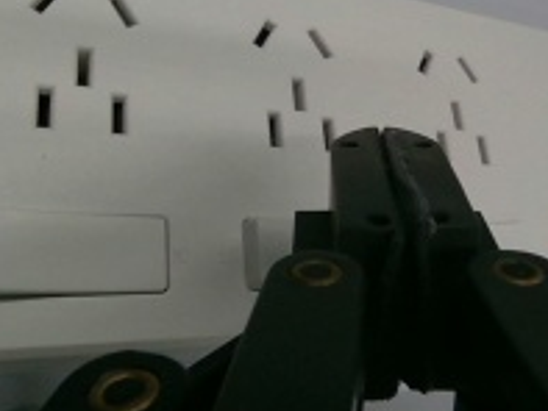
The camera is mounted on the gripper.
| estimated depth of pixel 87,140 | 11 centimetres |
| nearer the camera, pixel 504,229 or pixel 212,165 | pixel 212,165 |
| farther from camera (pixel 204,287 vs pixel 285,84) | pixel 285,84 |
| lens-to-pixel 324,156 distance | 13 centimetres |
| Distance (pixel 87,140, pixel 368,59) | 7 centimetres |
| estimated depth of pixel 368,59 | 14 centimetres |
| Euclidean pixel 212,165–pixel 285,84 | 3 centimetres |
